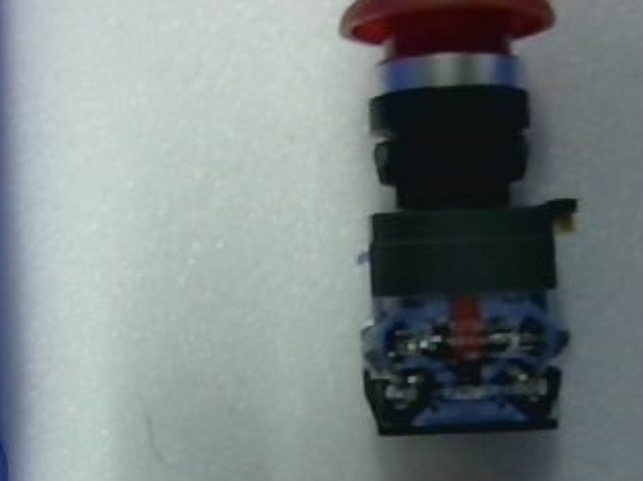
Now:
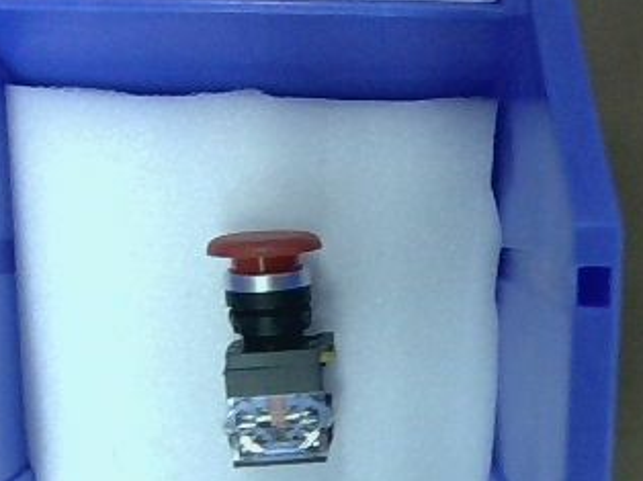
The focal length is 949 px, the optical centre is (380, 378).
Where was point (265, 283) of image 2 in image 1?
[451, 69]
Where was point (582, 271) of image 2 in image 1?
out of view
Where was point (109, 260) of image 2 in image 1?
[156, 77]
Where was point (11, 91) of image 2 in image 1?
out of view
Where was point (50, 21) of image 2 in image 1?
out of view
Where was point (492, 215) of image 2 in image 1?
out of view
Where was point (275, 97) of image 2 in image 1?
out of view
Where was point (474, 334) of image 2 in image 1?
out of view
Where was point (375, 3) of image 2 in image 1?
out of view
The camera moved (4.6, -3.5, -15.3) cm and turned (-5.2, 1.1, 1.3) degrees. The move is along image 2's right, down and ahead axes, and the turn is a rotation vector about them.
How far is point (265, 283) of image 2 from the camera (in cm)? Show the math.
In image 1: (451, 69)
Lens distortion: small
With the camera's turn undone = (451, 69) rotated by (5.2, -1.1, -1.3) degrees = (427, -30)
Parallax in y = -30 - 283 = -313 px
Pixels from centre = -30 - 378 = -408 px
Depth = (focal length * move down - pixels from centre * move ahead) / parallax = (949 * (-3.5) - (-408) * (-15.3)) / (-313) = (-3321.5 - 6242.4) / (-313) = -9563.9 / (-313) = 30.6 cm
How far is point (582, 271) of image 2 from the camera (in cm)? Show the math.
In image 1: out of view, so can't triangulate
Depth by eye ~ 23.1 cm
